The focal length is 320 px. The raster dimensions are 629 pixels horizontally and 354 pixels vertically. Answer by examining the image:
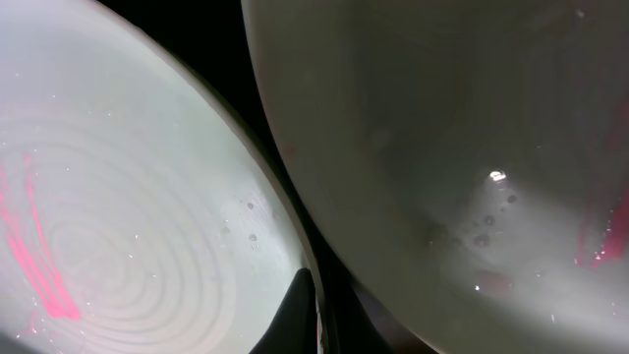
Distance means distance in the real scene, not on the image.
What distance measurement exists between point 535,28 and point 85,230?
0.453 ft

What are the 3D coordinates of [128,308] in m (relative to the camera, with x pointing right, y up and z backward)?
(-0.070, -0.051, -0.121)

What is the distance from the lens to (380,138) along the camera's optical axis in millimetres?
76

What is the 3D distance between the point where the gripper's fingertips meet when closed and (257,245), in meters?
0.021

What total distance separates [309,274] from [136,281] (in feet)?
0.227

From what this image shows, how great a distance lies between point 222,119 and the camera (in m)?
0.081

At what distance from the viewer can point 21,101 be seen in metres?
0.092

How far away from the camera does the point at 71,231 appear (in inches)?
4.33

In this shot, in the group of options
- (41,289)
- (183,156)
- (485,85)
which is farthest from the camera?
(41,289)

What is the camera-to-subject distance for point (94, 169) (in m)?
0.097

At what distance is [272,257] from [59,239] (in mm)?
80

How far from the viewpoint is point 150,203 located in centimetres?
9.8

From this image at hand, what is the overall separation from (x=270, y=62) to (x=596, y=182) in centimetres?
7.7

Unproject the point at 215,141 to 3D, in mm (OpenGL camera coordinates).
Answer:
(-25, 9, -84)

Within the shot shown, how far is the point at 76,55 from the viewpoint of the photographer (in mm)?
82

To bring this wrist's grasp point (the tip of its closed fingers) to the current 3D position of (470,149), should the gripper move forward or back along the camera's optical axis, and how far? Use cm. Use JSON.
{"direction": "back", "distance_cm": 2.1}

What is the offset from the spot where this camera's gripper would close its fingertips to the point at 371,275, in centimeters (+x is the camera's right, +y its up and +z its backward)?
(1.6, 0.8, 1.1)

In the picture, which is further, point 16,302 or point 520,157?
point 16,302

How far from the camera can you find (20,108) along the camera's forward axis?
0.093 m

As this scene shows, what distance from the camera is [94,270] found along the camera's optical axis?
0.380ft

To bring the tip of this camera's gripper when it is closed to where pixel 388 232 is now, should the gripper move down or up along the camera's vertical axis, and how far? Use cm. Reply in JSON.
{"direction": "up", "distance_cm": 2.0}

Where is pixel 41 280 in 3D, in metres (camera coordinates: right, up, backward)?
(-0.106, -0.041, -0.124)

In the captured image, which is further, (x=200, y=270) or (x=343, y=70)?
(x=200, y=270)

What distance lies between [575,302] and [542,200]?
0.103 ft

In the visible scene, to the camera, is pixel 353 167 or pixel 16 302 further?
pixel 16 302

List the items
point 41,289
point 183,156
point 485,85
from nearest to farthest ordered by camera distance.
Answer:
point 485,85, point 183,156, point 41,289

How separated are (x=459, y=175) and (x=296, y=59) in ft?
0.154
